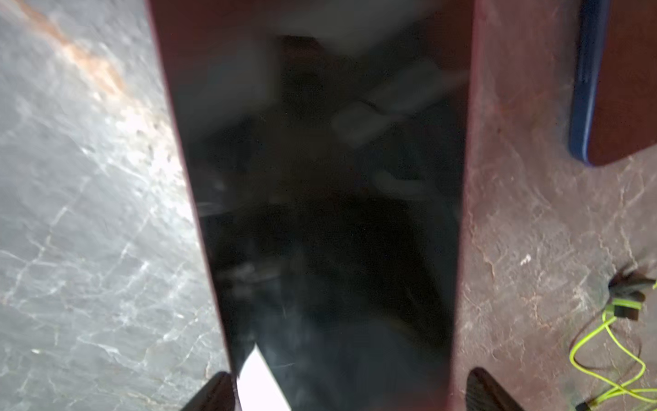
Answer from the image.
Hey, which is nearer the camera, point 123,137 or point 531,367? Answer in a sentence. Point 123,137 is in front.
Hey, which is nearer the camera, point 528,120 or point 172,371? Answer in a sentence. Point 528,120 is in front.
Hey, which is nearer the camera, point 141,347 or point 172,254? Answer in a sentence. Point 172,254 is in front.
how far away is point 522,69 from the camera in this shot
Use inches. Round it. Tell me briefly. About 4 inches from the camera.
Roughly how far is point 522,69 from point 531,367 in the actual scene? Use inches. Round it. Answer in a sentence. That's roughly 8 inches.
